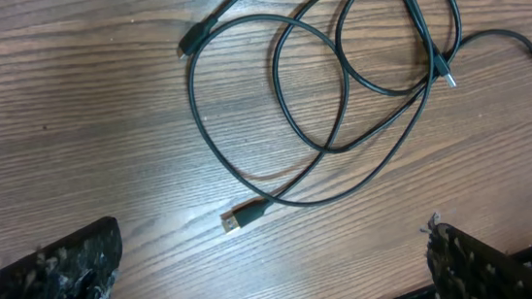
Measured left/right from the fingertips, the small plug at (250, 210) sits 2.5 centimeters left.
The gripper's remaining advance to be level with the small plug at (250, 210) is 15.4 centimeters.
